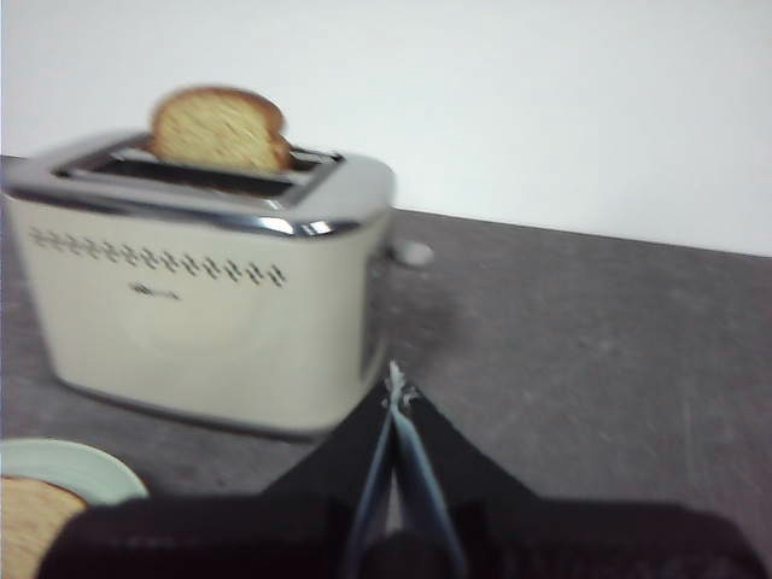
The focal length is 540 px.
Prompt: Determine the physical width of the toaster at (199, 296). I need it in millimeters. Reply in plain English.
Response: The estimated width of the toaster at (199, 296) is 231 millimeters.

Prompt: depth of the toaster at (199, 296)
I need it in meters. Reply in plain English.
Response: The camera is separated from the toaster at (199, 296) by 0.337 meters.

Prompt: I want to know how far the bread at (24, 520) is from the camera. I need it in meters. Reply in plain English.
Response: In this image, the depth of the bread at (24, 520) is roughly 0.307 meters.

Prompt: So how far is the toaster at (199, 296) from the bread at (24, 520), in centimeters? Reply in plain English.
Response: The distance separating the toaster at (199, 296) and the bread at (24, 520) is roughly 15.8 centimeters.

